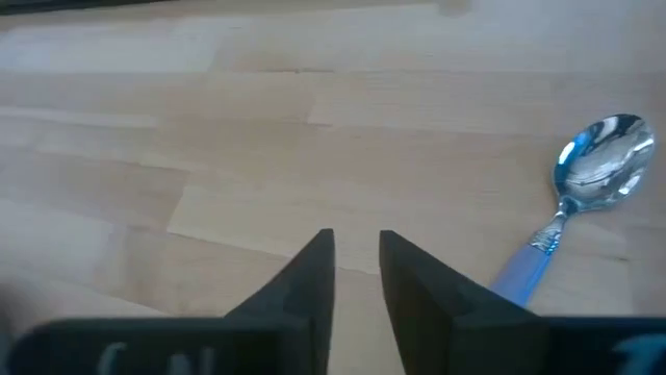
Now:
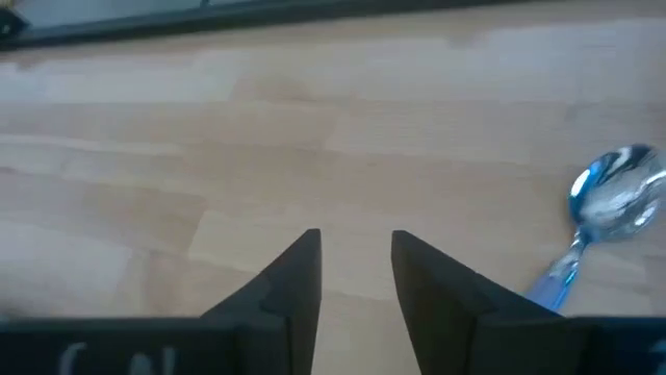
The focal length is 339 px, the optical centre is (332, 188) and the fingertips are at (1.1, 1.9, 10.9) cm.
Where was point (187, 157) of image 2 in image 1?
[167, 131]
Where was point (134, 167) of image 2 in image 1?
[112, 140]
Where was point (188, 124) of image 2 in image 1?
[168, 96]
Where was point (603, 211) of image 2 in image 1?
[587, 181]
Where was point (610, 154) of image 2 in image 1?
[597, 124]
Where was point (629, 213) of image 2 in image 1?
[613, 182]
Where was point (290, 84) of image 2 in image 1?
[276, 55]
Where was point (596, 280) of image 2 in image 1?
[577, 250]
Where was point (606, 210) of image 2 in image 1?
[590, 180]
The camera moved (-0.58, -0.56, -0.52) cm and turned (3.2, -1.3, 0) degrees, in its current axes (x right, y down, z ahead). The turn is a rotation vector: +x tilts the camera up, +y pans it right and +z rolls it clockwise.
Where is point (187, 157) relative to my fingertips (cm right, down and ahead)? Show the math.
Same point in image 1: (167, 131)
Lens distortion: small
Without the rotation = (167, 131) rotated by (-3.2, 1.3, 0) degrees = (178, 151)
Disparity in x = 178 − 187 = -9 px, too small to triangulate
Depth by eye ≈ 28.3 cm
Right of the camera = (x − centre x) × depth ÷ focal length = (187 − 332) × 28.3 ÷ 339 = -12.1 cm
Down from the camera = (y − centre y) × depth ÷ focal length = (157 − 188) × 28.3 ÷ 339 = -2.6 cm
From the fingertips = (right, down, depth) − fingertips = (-12.1, -2.6, 28.3) − (1.1, 1.9, 10.9) = (-13.2, -4.5, 17.4) cm
Between the fingers? no
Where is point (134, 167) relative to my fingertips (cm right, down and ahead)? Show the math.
Same point in image 1: (112, 140)
Lens distortion: small
Without the rotation = (112, 140) rotated by (-3.2, 1.3, 0) degrees = (124, 160)
Disparity in x = 124 − 134 = -10 px
Pixels from centre = 124 − 332 = -208 px
Depth = (focal length × move right − pixels from centre × move ahead) ÷ disparity = (339 × (-0.58) − (-208) × (-0.52)) ÷ (-10) = (-196.62 − 108.16) ÷ (-10) = -304.78 ÷ (-10) = 30.5 cm
Right of the camera ≈ -18.0 cm
Down from the camera ≈ -1.9 cm
From the fingertips = (right, down, depth) − fingertips = (-18.0, -1.9, 30.5) − (1.1, 1.9, 10.9) = (-19.1, -3.8, 19.6) cm
Between the fingers? no
